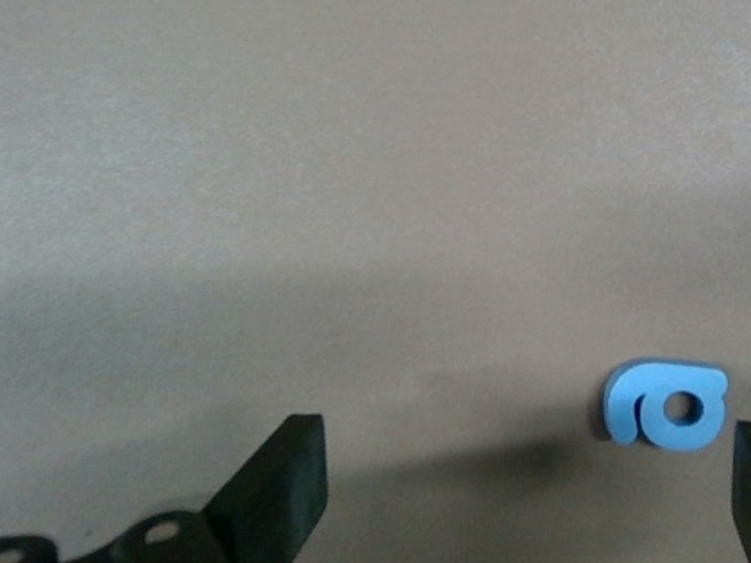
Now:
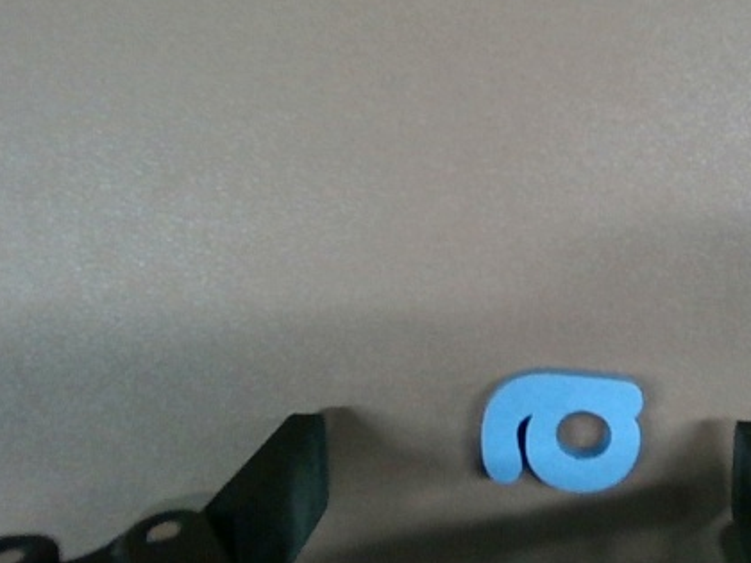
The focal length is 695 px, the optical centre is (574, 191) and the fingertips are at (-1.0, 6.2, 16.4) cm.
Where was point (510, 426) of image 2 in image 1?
[628, 402]
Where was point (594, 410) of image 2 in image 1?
[691, 390]
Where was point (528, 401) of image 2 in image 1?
[642, 383]
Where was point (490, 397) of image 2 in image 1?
[612, 381]
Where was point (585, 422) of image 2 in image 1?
[683, 399]
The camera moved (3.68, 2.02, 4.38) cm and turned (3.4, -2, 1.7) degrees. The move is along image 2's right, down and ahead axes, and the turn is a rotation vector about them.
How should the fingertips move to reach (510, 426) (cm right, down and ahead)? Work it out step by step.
In image 1: (628, 402)
Lens distortion: small
Corrected for the turn = (628, 402) rotated by (-3.4, 2, -1.7) degrees = (661, 447)
Parallax in x = 661 - 510 = 151 px
Pixels from centre = 661 - 574 = 87 px
Depth = (focal length × move right - pixels from centre × move ahead) / parallax = (695 × 3.68 - 87 × 4.38) / 151 = (2557.6 - 381.06) / 151 = 2176.54 / 151 = 14.4 cm
Right of the camera = (x - centre x) × depth / focal length = (510 - 574) × 14.4 / 695 = -1.3 cm
Down from the camera = (y - centre y) × depth / focal length = (426 - 191) × 14.4 / 695 = 4.9 cm
Offset = (right, down, depth) - fingertips = (-1.3, 4.9, 14.4) - (-1.0, 6.2, 16.4) = (-0.3, -1.3, -2.0) cm
If I closed now, would that point be between the fingertips? maybe
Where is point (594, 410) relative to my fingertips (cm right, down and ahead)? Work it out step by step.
In image 1: (691, 390)
Lens distortion: small
Corrected for the turn = (691, 390) rotated by (-3.4, 2, -1.7) degrees = (725, 433)
Parallax in x = 725 - 594 = 131 px
Pixels from centre = 725 - 574 = 151 px
Depth = (focal length × move right - pixels from centre × move ahead) / parallax = (695 × 3.68 - 151 × 4.38) / 131 = (2557.6 - 661.38) / 131 = 1896.22 / 131 = 14.5 cm
Right of the camera = (x - centre x) × depth / focal length = (594 - 574) × 14.5 / 695 = 0.4 cm
Down from the camera = (y - centre y) × depth / focal length = (410 - 191) × 14.5 / 695 = 4.6 cm
Offset = (right, down, depth) - fingertips = (0.4, 4.6, 14.5) - (-1.0, 6.2, 16.4) = (1.4, -1.6, -1.9) cm
If I closed now, would that point be between the fingertips? maybe
